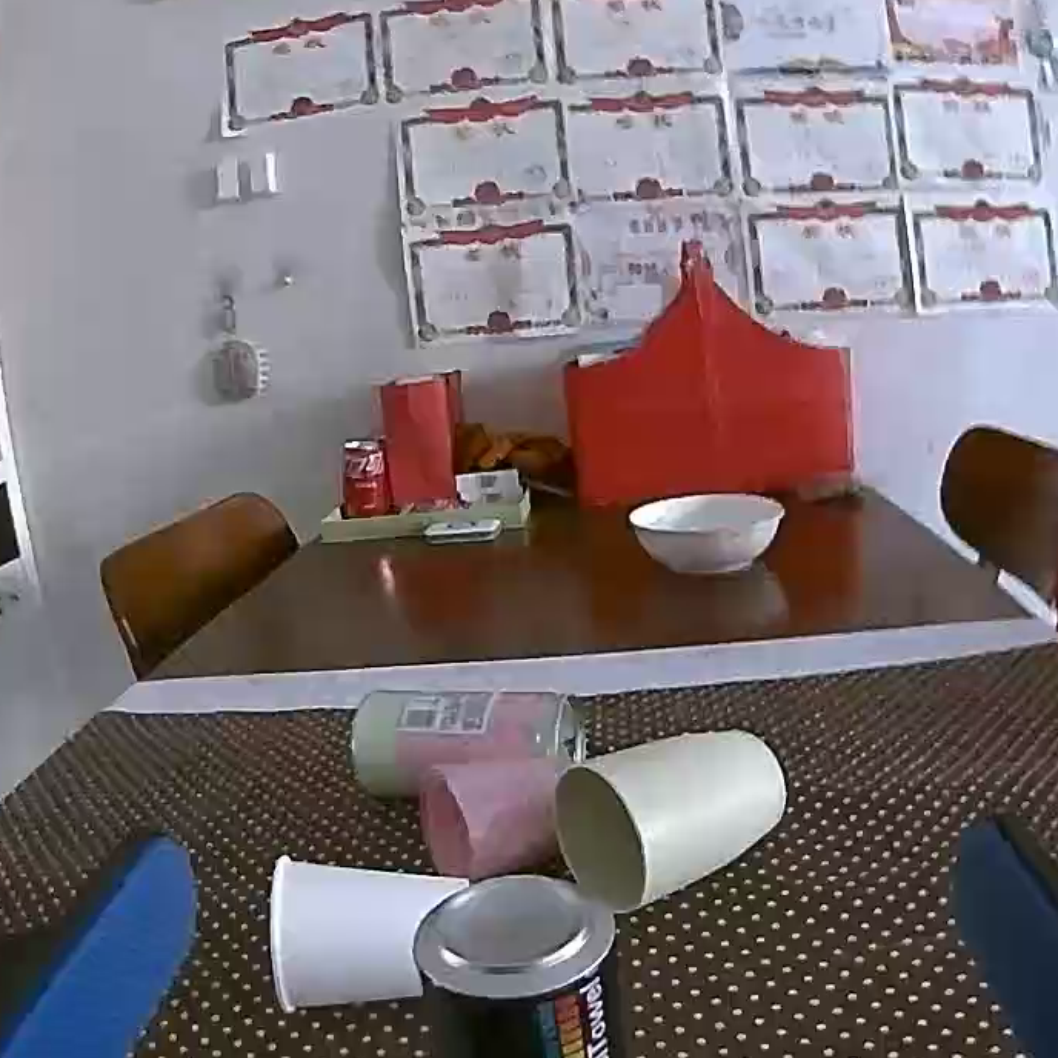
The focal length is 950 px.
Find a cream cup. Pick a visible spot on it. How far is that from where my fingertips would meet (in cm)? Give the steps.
Where the fingertips would meet: pixel (582, 820), depth ≈ 12.9 cm
Cream cup: pixel (675, 812), depth ≈ 43.8 cm
Ahead = object depth - fingertip depth = 43.8 - 12.9 = 30.9 cm
Right of the fingertips ≈ 4.7 cm
Down from the fingertips ≈ 8.4 cm
Total distance = √(ahead² + right² + down²) = √(30.9² + 4.7² + 8.4²) = 32.4 cm
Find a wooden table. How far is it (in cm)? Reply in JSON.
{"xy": [568, 595], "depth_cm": 97.7}
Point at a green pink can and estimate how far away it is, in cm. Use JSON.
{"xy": [459, 732], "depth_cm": 55.0}
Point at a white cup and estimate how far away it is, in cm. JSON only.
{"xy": [351, 932], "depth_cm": 37.7}
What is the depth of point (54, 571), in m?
1.648
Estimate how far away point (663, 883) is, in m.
0.435
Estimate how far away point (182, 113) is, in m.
1.420
